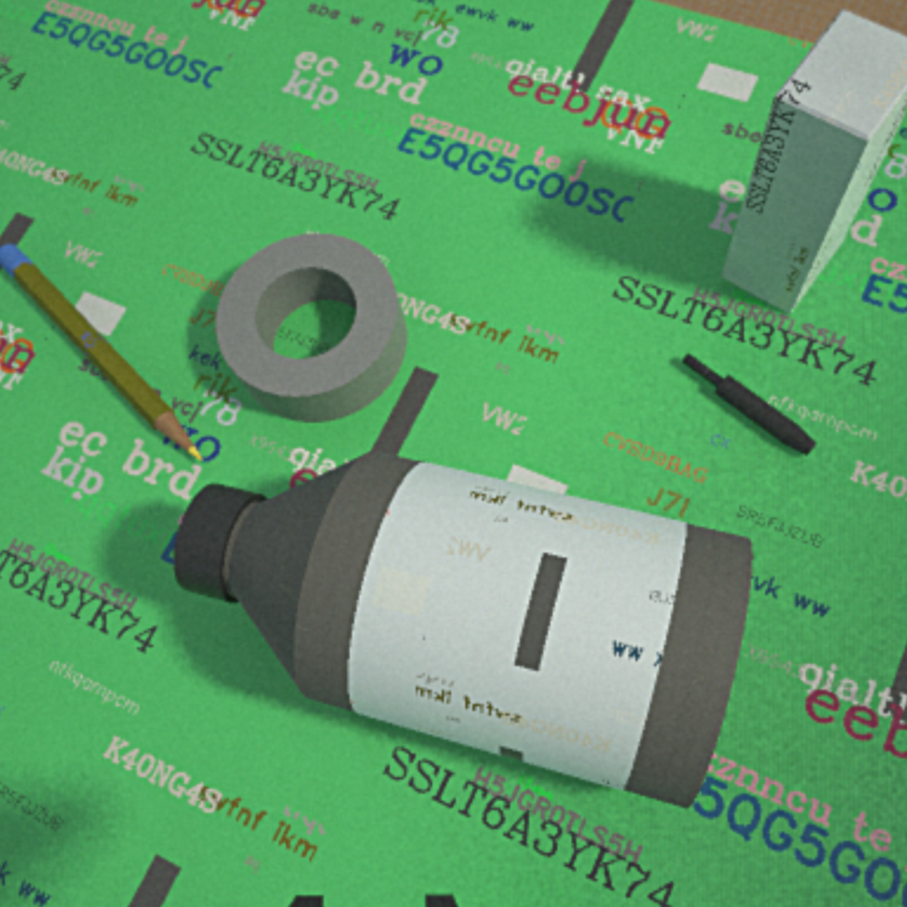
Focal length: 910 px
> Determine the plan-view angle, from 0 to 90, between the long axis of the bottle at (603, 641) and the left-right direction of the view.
16 degrees
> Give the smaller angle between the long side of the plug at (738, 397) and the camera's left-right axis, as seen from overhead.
44 degrees
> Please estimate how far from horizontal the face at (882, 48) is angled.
0 degrees
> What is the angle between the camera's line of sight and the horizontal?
67 degrees
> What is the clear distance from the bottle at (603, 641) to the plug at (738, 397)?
4.9 centimeters
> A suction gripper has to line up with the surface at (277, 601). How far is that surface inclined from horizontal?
48 degrees
